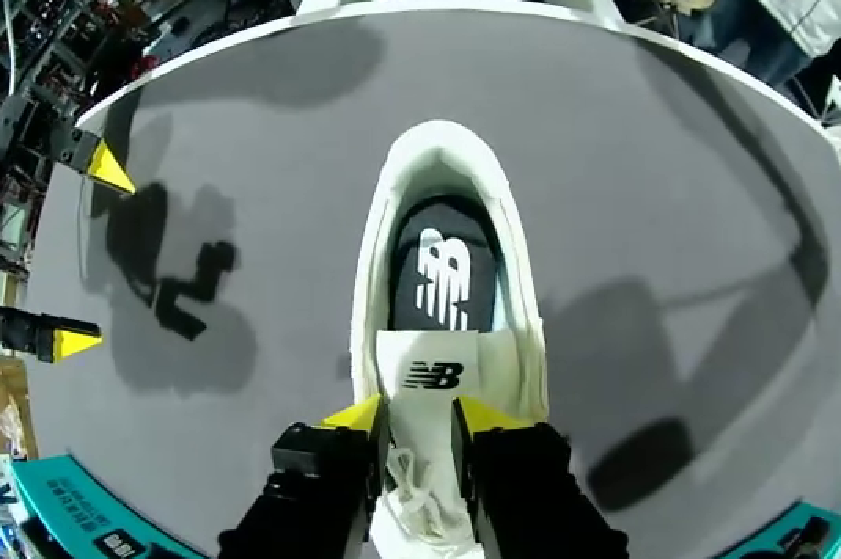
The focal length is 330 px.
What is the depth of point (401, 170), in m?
0.130
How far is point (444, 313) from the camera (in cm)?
18.2
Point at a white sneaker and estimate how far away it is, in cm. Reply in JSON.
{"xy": [444, 302], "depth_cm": 18.2}
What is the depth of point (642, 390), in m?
0.208
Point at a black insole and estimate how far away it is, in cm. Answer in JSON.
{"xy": [444, 258], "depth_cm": 18.4}
